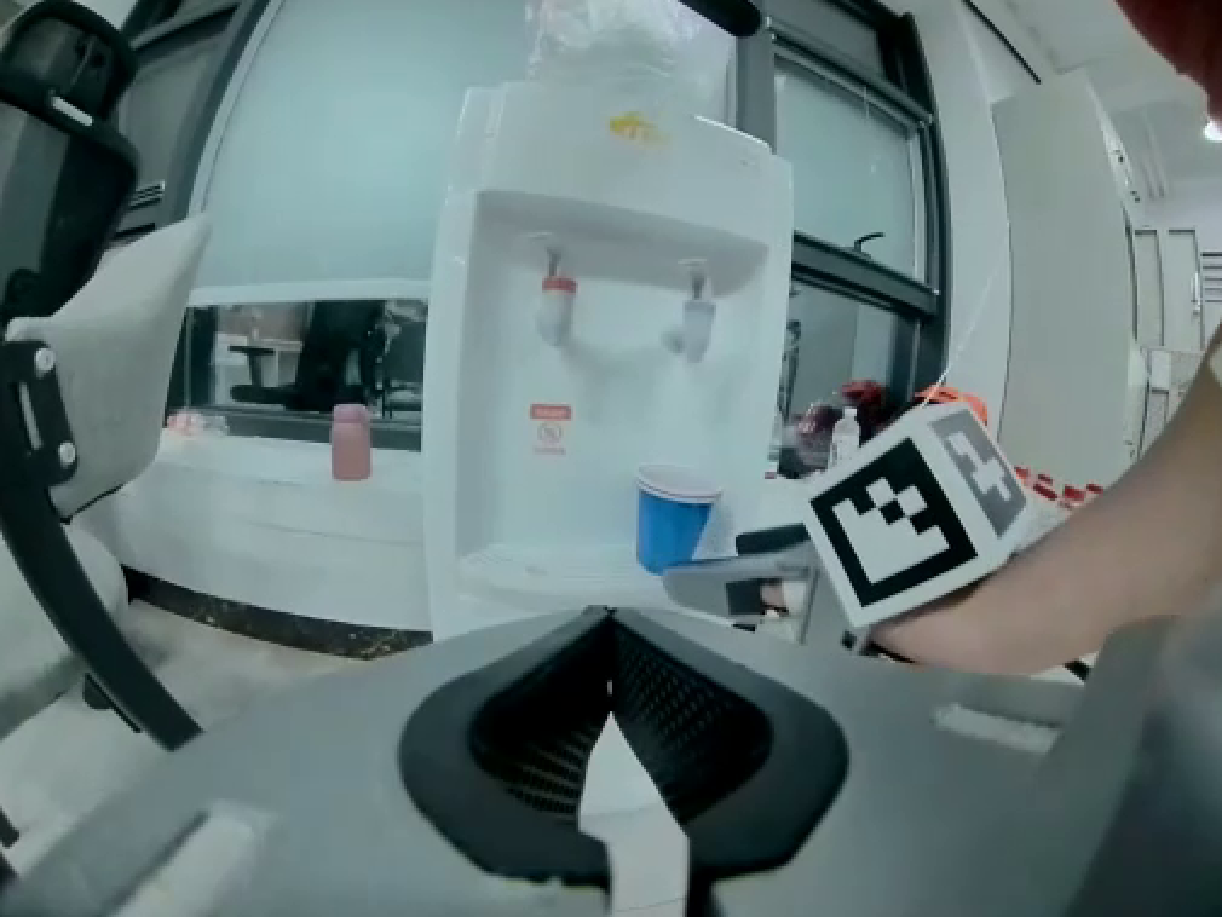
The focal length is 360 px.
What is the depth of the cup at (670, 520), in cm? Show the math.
Real size ≈ 5.4 cm
Endpoints: (640, 520), (707, 520)
Apparent size = 707 − 640 = 67 px
Depth = focal length × real size ÷ apparent size = 360 × 5.4 ÷ 67 = 29.0 cm
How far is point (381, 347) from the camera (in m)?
0.882
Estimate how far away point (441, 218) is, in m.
0.232
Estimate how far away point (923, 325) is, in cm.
114.6
